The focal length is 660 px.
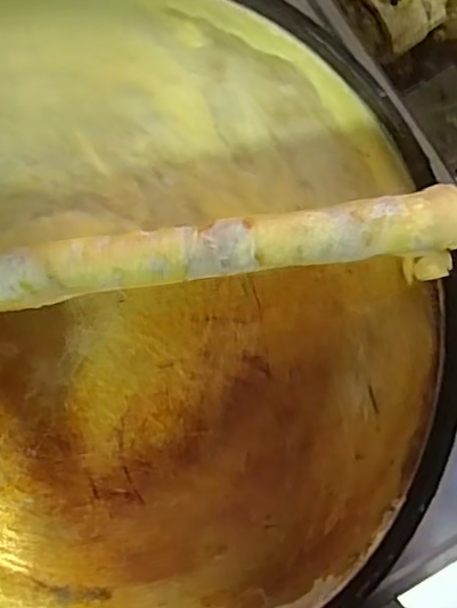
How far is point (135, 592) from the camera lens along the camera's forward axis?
1.554ft

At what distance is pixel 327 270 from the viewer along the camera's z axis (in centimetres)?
47.3

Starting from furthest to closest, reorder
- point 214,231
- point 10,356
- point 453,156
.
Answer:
point 453,156 > point 10,356 > point 214,231

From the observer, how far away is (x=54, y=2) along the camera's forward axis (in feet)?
1.563

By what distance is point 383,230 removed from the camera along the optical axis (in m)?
0.362

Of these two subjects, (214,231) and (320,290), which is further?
(320,290)

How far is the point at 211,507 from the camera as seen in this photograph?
0.475m

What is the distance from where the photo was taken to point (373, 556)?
0.473 m

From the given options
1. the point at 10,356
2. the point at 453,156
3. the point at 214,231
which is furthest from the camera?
the point at 453,156

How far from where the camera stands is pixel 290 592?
480mm

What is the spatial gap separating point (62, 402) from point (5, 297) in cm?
12.0

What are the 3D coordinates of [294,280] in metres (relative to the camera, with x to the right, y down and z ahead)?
(0.045, -0.016, 0.473)

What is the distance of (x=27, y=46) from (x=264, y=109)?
0.591 feet

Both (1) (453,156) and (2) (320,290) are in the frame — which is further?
(1) (453,156)

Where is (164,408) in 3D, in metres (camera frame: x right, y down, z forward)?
(-0.048, 0.076, 0.472)

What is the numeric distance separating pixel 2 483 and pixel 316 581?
0.240m

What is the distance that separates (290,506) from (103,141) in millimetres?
295

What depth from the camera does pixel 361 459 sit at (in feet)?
1.568

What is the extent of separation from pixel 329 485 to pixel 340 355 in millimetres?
94

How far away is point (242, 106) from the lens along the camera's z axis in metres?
0.473

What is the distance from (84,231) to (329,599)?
31.7cm

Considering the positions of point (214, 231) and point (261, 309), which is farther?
point (261, 309)

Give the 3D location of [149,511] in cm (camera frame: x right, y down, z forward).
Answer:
(-5.9, 15.3, 47.3)
